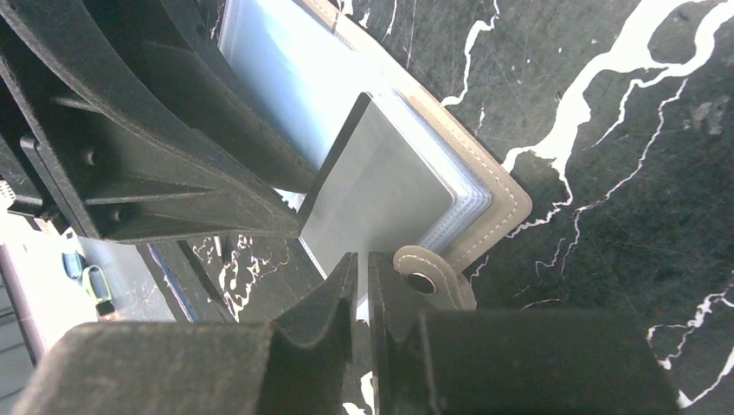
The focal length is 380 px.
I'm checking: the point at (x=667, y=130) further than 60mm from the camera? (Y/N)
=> Y
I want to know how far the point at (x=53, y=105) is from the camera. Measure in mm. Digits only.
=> 111
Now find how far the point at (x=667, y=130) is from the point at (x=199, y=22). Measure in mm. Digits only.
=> 166
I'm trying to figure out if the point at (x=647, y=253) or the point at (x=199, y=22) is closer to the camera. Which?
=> point at (x=647, y=253)
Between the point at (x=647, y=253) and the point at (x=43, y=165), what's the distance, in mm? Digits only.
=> 186
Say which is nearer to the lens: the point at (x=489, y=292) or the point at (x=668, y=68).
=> point at (x=668, y=68)
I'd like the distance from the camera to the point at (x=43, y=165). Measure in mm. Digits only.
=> 123
